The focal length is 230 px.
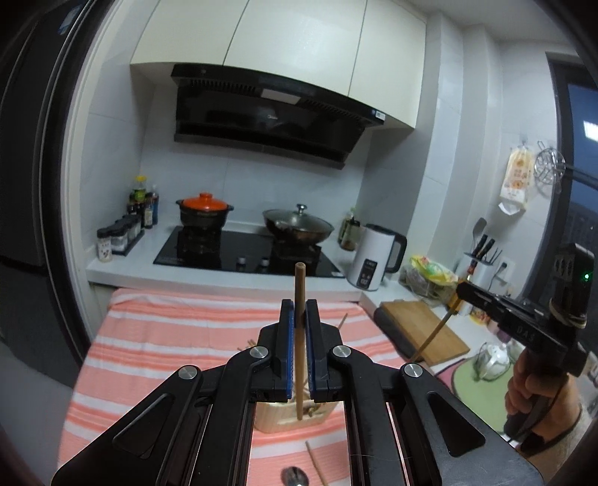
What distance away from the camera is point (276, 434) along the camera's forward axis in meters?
0.33

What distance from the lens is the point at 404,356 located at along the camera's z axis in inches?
23.30

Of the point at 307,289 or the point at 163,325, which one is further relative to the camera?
the point at 307,289

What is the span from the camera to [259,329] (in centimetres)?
62.4

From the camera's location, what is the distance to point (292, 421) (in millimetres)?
329

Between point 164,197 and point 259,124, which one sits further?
point 164,197

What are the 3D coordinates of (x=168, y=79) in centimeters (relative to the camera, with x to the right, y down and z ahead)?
(-57.5, -75.2, 70.9)

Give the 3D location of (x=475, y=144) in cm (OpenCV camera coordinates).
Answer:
(80.9, -46.6, 74.0)

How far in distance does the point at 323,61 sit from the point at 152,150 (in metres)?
0.91

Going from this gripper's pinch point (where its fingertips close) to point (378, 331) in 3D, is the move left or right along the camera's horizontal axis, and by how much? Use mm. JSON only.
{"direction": "right", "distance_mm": 273}

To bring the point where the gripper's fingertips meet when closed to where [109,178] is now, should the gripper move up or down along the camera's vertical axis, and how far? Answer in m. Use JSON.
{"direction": "up", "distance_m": 0.299}

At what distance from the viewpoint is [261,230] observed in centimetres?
125.5

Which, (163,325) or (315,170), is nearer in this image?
(163,325)

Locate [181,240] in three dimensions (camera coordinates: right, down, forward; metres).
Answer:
(-0.458, -0.028, 0.839)

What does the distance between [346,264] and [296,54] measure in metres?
0.95

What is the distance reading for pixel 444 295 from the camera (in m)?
0.86

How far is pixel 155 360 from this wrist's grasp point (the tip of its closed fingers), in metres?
0.49

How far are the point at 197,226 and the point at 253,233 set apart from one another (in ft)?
1.32

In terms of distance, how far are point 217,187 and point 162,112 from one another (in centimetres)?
52.3

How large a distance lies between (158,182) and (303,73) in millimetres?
873

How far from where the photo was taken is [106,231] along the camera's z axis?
58.3 cm

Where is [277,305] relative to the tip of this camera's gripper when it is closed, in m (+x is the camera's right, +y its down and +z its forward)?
(-0.063, 0.154, 0.597)

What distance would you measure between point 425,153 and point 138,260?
1232 mm

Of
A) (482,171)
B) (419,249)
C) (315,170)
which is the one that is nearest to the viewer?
(482,171)

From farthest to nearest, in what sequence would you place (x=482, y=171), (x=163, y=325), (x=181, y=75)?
(x=482, y=171)
(x=181, y=75)
(x=163, y=325)

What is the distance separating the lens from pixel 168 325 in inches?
20.85

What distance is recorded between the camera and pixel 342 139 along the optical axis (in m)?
1.03
